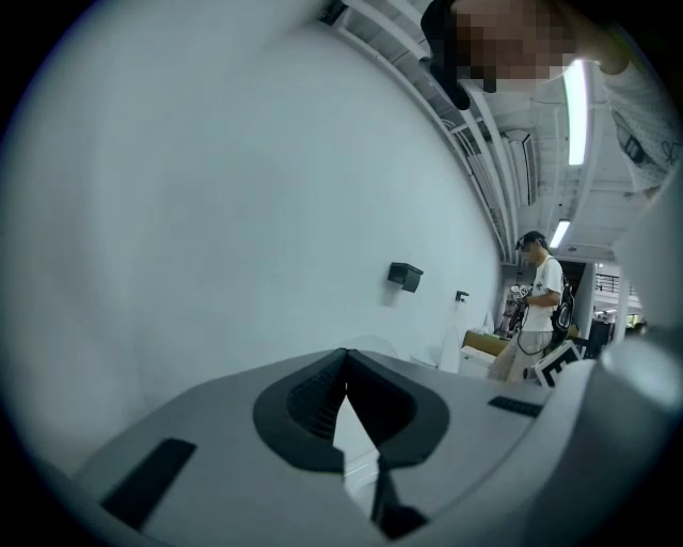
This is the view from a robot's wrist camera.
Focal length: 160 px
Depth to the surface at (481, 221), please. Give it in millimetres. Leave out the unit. 1821
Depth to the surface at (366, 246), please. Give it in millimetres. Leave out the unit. 741
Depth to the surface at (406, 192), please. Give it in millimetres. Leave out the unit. 866
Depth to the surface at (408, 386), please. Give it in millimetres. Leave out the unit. 61
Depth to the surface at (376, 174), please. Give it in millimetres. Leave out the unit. 734
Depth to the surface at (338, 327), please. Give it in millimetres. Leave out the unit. 702
